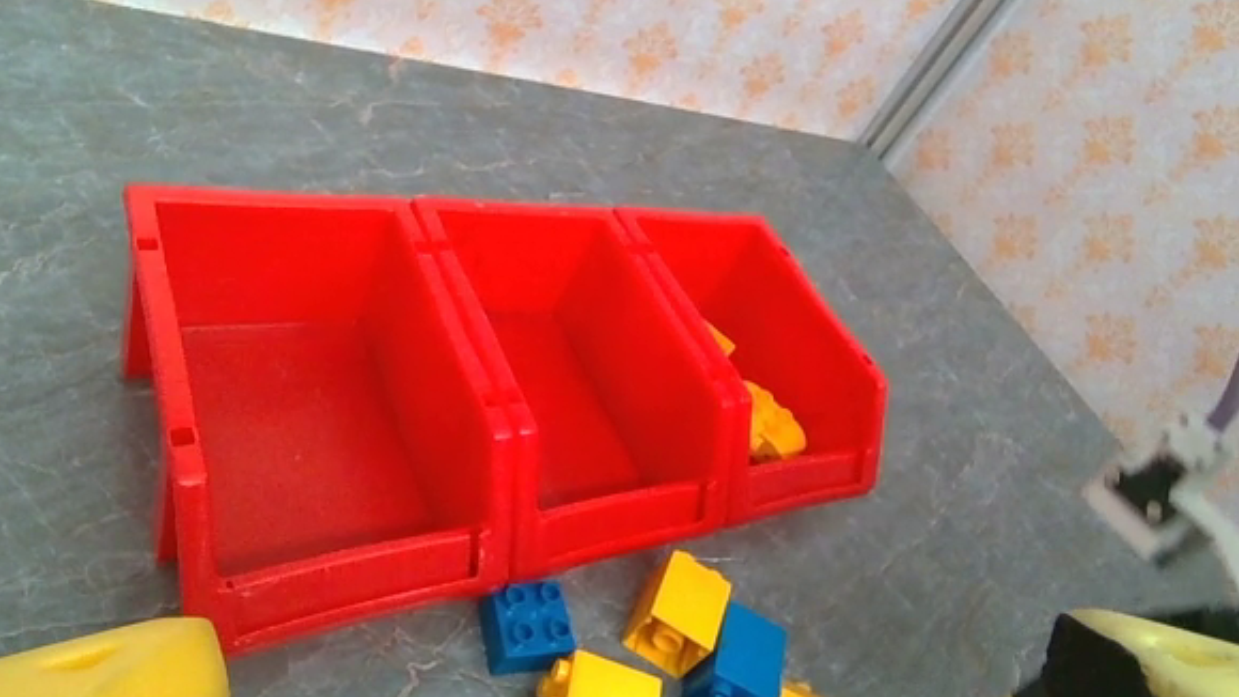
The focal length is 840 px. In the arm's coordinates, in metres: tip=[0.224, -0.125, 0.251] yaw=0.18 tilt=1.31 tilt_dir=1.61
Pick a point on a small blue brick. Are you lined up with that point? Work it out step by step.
Small blue brick: at (526, 621)
Going straight down, the gripper lands: below the picture
Error right in the picture ~ 0.065 m
Error up in the picture ~ 0.132 m
Picture right, in the arm's axes = (cos(yaw), sin(yaw)) = (cos(0.18), sin(0.18)) = (0.984, 0.179)
Picture up, in the arm's axes = (-sin(yaw), cos(yaw)) = (-0.179, 0.984)
Move = error right * picture right + error up * picture up = 0.065 * (0.984, 0.179) + 0.132 * (-0.179, 0.984) = (0.040, 0.142) m
New position = tip + move = (0.224, -0.125) + (0.040, 0.142) = (0.264, 0.017) m
Length of the move = sqrt(0.040**2 + 0.142**2) = 0.148 m
Lined up (within 0.02 m)? 0.148 >= 0.02, so no
